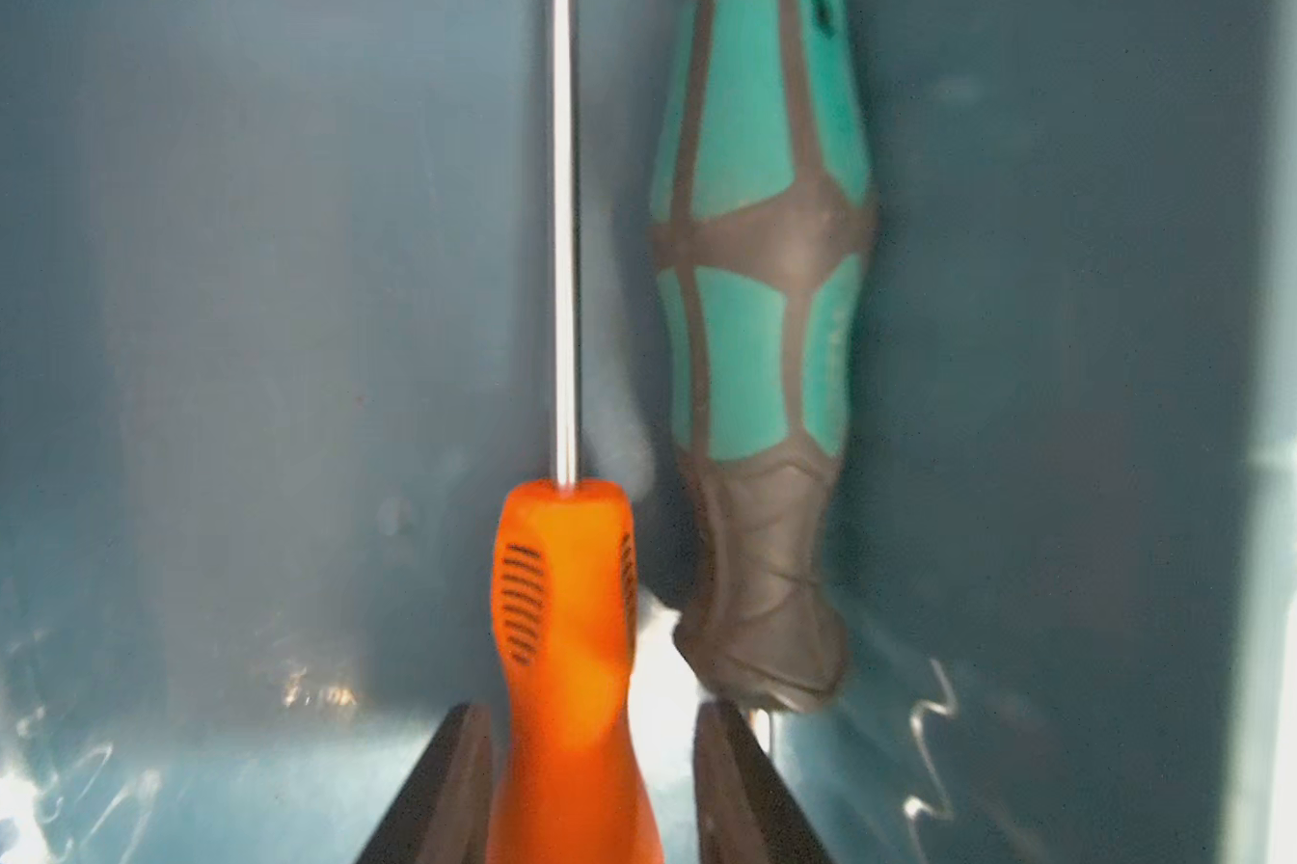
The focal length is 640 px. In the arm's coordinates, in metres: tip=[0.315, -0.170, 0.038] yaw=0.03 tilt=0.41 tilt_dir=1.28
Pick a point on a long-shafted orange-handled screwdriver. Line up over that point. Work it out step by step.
Long-shafted orange-handled screwdriver: at (570, 614)
Spot straight below the gripper: (557, 715)
Error right in the picture ≈ 0.002 m
Error up in the picture ≈ 0.017 m
Picture right, in the arm's axes = (cos(yaw), sin(yaw)) = (cos(0.03), sin(0.03)) = (1.000, 0.030)
Picture up, in the arm's axes = (-sin(yaw), cos(yaw)) = (-0.030, 1.000)
Move = error right × picture right + error up × picture up = 0.002 × (1.000, 0.030) + 0.017 × (-0.030, 1.000) = (0.001, 0.017) m
New position = tip + move = (0.315, -0.170) + (0.001, 0.017) = (0.316, -0.153) m
Length of the move = √(0.001² + 0.017²) = 0.017 m
Lined up already (within 0.02 m)? 0.017 < 0.02, so yes
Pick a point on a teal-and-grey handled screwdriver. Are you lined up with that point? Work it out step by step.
Teal-and-grey handled screwdriver: at (761, 295)
Spot straight below the gripper: (557, 715)
Error right in the picture ≈ 0.026 m
Error up in the picture ≈ 0.058 m
Picture right, in the arm's axes = (cos(yaw), sin(yaw)) = (cos(0.03), sin(0.03)) = (1.000, 0.030)
Picture up, in the arm's axes = (-sin(yaw), cos(yaw)) = (-0.030, 1.000)
Move = error right × picture right + error up × picture up = 0.026 × (1.000, 0.030) + 0.058 × (-0.030, 1.000) = (0.024, 0.059) m
New position = tip + move = (0.315, -0.170) + (0.024, 0.059) = (0.339, -0.111) m
Length of the move = √(0.024² + 0.059²) = 0.064 m
Lined up (within 0.02 m)? 0.064 ≥ 0.02, so no
